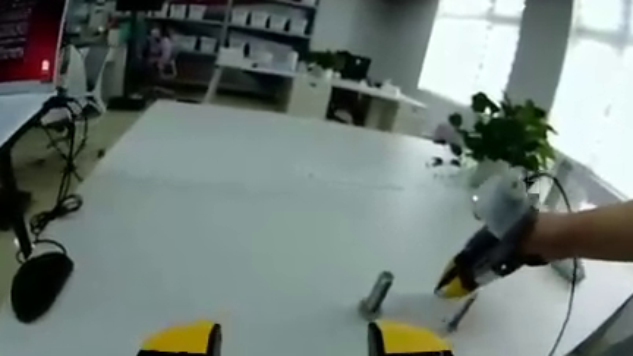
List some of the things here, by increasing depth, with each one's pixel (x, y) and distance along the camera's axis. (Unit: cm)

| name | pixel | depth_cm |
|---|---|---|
| silver metal cylinder | [369, 306] | 37.2 |
| green potted plant | [504, 132] | 87.4 |
| green potted plant | [324, 60] | 386.5 |
| white desk | [389, 110] | 394.0 |
| computer monitor | [355, 68] | 414.6 |

